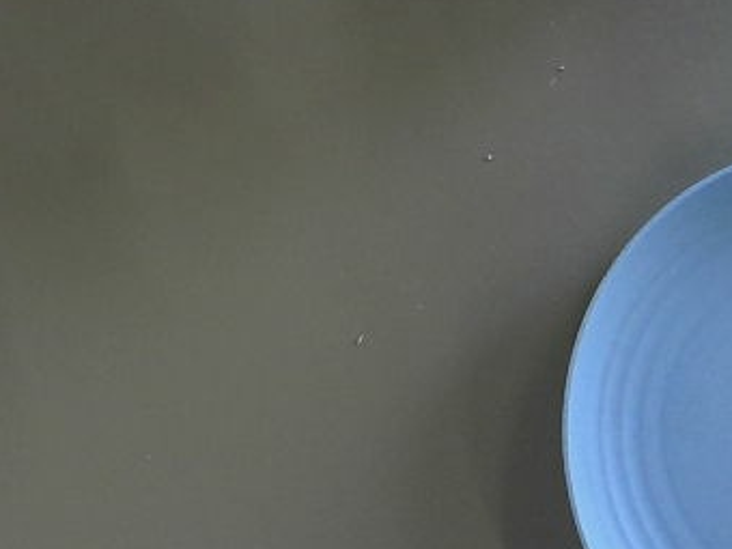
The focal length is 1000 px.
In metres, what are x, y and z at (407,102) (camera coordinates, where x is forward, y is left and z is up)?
(0.412, -0.017, 0.071)

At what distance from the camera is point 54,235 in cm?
39.8

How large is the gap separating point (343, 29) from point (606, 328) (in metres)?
0.160

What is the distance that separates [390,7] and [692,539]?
24.2cm

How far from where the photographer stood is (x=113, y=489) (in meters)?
0.389

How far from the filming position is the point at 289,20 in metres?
0.412

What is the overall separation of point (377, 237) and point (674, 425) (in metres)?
0.137

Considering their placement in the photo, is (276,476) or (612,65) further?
(612,65)

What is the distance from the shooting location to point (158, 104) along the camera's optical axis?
405mm

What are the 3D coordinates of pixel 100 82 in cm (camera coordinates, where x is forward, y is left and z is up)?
(40.5, 11.0, 7.9)

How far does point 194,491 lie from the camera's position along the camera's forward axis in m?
0.391

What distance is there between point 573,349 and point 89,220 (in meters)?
0.201

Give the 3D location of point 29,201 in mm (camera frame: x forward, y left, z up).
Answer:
(398, 137, 30)

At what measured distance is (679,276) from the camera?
1.316 feet

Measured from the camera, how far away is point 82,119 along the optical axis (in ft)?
1.322

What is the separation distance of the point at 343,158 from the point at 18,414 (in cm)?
16.4

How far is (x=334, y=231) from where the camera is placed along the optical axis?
0.405 metres

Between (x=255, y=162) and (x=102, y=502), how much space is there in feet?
0.481

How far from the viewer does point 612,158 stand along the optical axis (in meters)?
0.416
